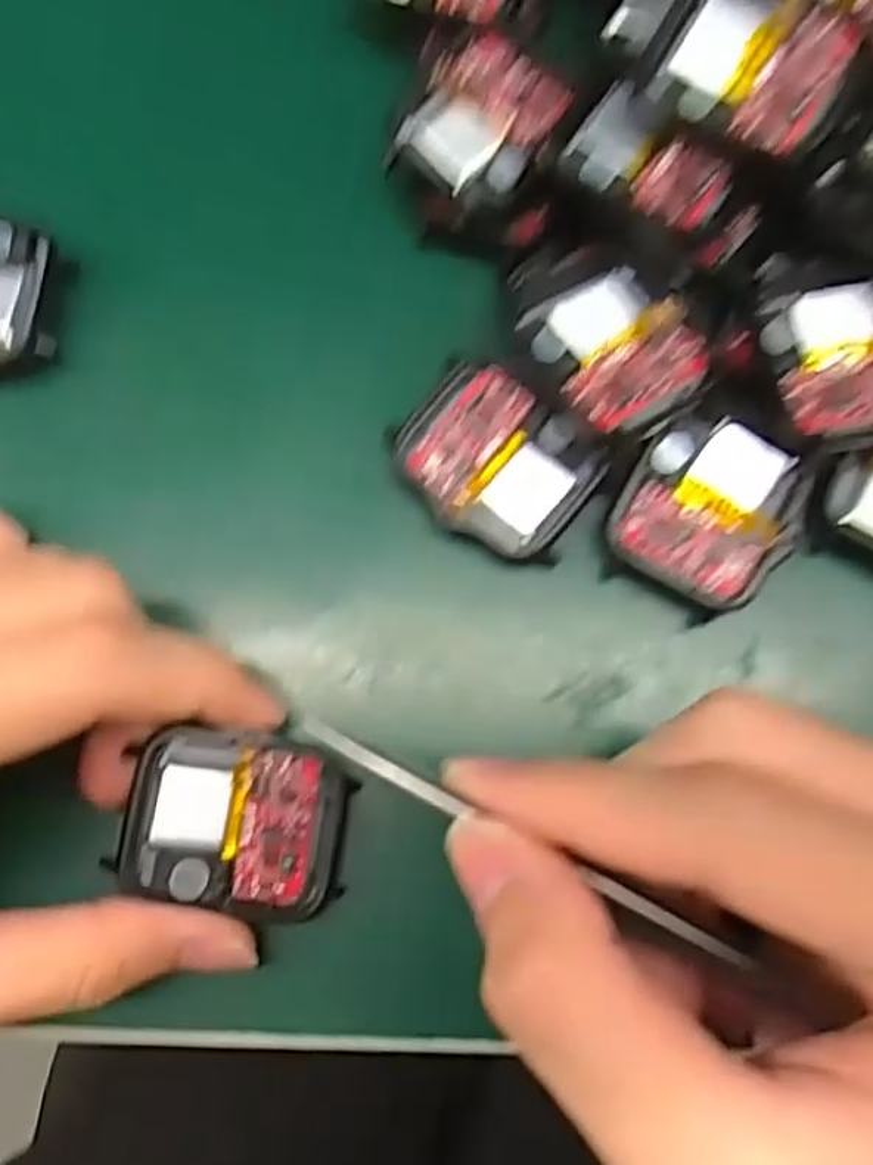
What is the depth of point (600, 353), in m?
0.20
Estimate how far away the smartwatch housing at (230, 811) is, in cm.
19.3
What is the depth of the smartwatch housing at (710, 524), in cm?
20.7
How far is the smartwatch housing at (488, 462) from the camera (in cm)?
20.8
